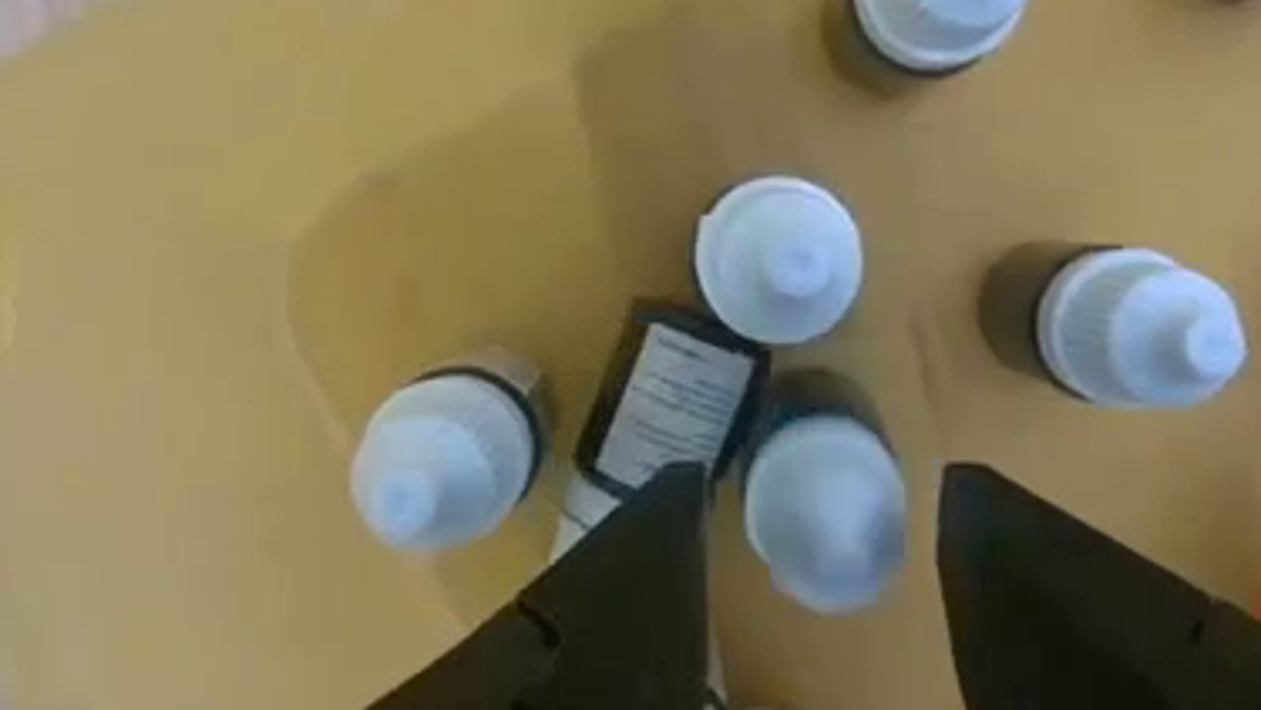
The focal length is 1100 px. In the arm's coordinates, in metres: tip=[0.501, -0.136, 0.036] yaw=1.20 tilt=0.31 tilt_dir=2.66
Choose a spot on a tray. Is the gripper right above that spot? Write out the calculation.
Tray: at (82, 378)
Where the gripper would land: (821, 495)
Offset right in the image: about -0.095 m
Offset up in the image: about 0.008 m
Image right, in the arm's axes = (cos(yaw), sin(yaw)) = (cos(1.20), sin(1.20)) = (0.362, 0.932)
Image up, in the arm's axes = (-sin(yaw), cos(yaw)) = (-0.932, 0.362)
Move = offset right * image right + offset up * image up = -0.095 * (0.362, 0.932) + 0.008 * (-0.932, 0.362) = (-0.042, -0.086) m
New position = tip + move = (0.501, -0.136) + (-0.042, -0.086) = (0.459, -0.222) m
Length of the move = sqrt((-0.042)^2 + (-0.086)^2) = 0.096 m
Lined up (within 0.02 m)? 0.096 >= 0.02, so no
